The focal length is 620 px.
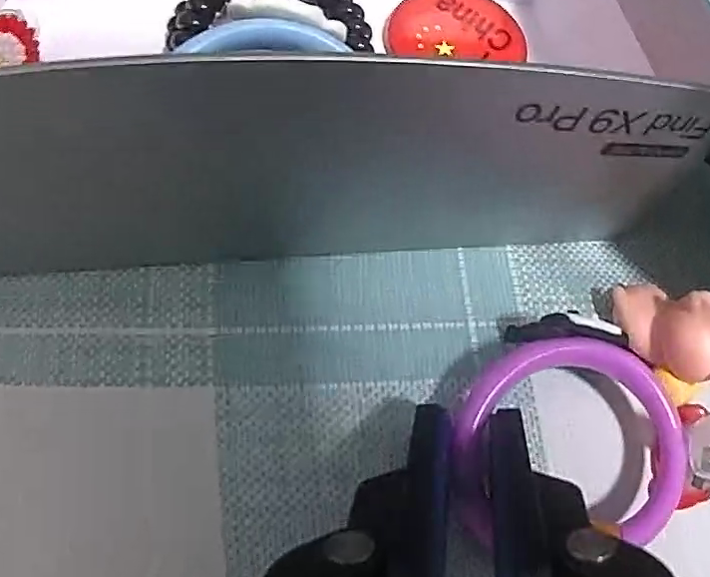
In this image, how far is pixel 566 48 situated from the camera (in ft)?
0.554

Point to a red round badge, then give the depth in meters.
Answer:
(460, 38), 0.167 meters

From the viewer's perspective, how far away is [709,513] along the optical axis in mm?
128

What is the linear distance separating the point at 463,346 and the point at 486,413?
19 millimetres

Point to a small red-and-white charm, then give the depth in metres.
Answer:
(1, 48), 0.132 metres

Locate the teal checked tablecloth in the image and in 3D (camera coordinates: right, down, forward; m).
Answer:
(66, 397), at (-0.062, 0.023, 0.119)

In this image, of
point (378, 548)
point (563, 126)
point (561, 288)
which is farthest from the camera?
point (561, 288)

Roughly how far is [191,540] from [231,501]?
0.012 meters

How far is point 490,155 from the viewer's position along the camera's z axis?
112 mm

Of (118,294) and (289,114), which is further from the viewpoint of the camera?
(118,294)

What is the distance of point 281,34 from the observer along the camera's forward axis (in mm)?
132

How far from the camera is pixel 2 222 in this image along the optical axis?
10.7 centimetres

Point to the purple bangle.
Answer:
(649, 427)

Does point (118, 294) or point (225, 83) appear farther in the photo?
point (118, 294)

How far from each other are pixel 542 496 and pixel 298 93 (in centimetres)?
7.3

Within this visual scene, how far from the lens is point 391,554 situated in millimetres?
79

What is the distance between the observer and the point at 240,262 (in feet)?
0.450

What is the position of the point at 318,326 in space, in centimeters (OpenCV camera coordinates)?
(-0.8, 0.8, 13.5)

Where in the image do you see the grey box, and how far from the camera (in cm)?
[225,178], 10.8 cm

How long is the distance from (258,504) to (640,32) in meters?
0.147

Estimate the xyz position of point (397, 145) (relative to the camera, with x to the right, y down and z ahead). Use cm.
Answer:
(0.7, -2.5, 10.6)

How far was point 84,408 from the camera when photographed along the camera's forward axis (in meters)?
0.119
